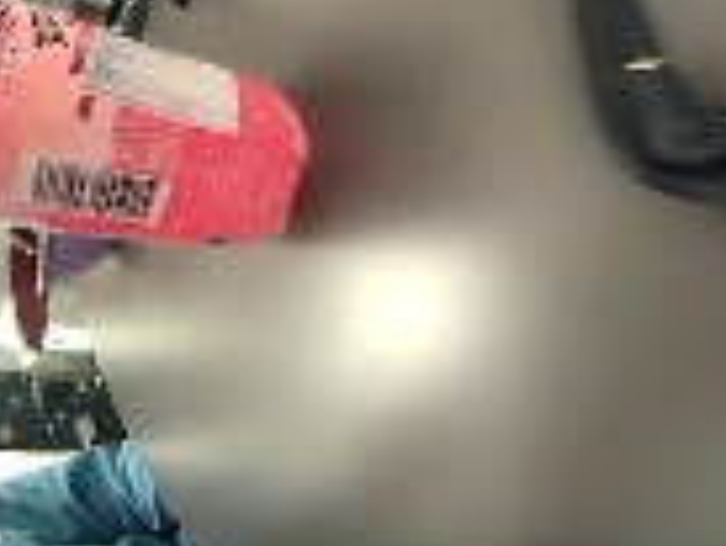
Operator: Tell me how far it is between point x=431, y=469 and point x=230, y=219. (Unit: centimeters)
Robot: Looks like 9.5 centimeters.
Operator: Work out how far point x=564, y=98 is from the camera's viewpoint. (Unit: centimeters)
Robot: That's 7.9 centimeters.
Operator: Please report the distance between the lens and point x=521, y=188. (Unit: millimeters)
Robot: I'd say 89 millimeters.
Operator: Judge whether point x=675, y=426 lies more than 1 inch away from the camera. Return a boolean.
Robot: true
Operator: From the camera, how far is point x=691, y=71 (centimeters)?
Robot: 5.8 centimeters or so.
